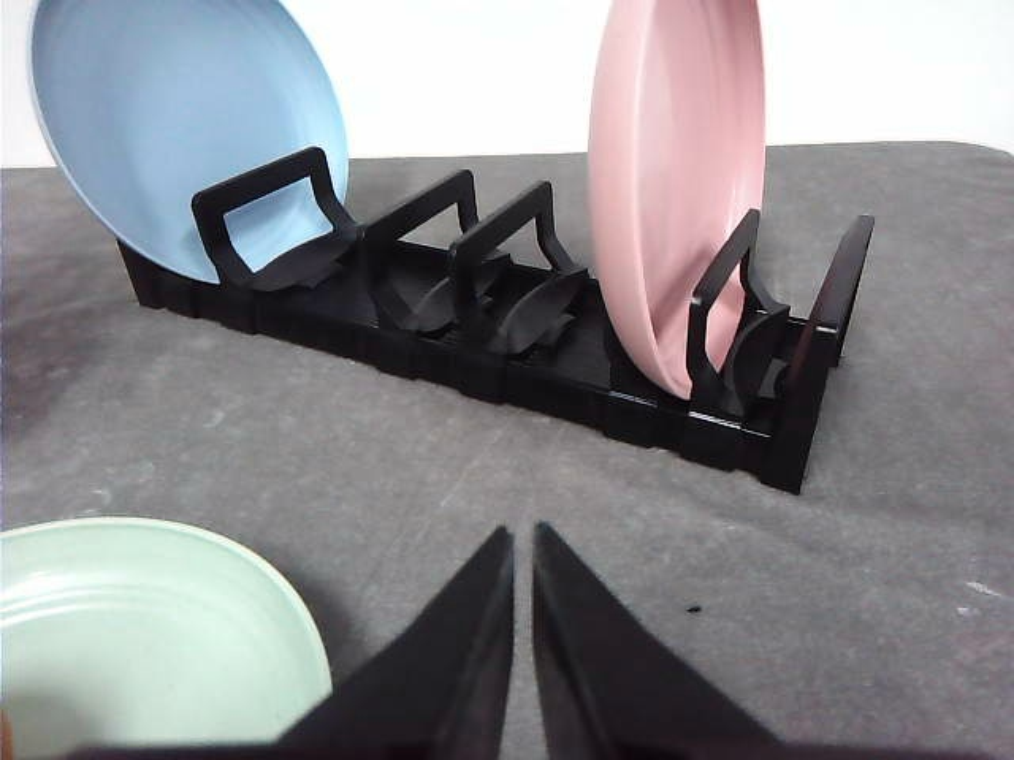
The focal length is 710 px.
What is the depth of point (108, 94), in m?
0.392
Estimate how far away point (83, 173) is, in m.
0.369
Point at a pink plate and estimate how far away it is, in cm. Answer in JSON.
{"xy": [674, 176], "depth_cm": 34.8}
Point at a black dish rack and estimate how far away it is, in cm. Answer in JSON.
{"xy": [523, 341], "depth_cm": 36.8}
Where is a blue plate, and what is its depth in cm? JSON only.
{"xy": [176, 127], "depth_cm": 42.8}
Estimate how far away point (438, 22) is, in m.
0.634
